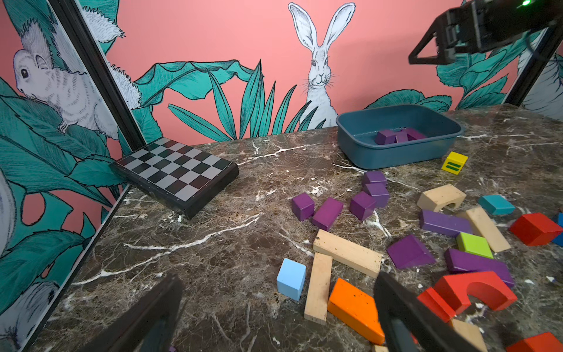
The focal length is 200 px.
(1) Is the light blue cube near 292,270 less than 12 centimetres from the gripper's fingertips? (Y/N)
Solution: N.
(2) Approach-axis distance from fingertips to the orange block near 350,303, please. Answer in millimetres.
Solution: 68 millimetres.
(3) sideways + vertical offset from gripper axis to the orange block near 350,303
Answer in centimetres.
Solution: Right by 8.1 centimetres, then down by 12.9 centimetres.
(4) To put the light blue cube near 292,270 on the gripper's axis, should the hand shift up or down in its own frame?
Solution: Down.
